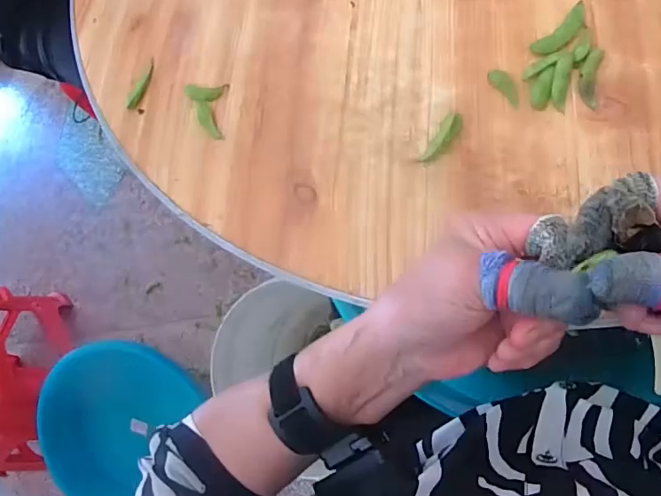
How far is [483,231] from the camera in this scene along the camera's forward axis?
10.59 inches

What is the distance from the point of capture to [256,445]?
0.303 metres

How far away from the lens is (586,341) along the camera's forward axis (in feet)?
1.146

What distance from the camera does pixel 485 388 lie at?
1.210ft

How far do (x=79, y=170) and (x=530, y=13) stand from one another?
1.405 meters

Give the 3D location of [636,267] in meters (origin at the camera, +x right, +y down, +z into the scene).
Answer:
(0.132, 0.011, 0.211)

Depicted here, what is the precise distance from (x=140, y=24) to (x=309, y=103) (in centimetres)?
22.1

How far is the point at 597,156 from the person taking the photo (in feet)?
1.091

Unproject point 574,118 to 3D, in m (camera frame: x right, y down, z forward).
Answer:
(0.167, -0.089, 0.342)

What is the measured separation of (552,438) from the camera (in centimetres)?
31.2

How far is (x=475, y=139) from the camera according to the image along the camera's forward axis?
1.194 feet

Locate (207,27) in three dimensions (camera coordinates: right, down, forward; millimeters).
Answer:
(-120, -190, 454)

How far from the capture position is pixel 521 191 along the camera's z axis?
1.141ft

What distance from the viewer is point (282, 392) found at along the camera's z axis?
0.307 metres
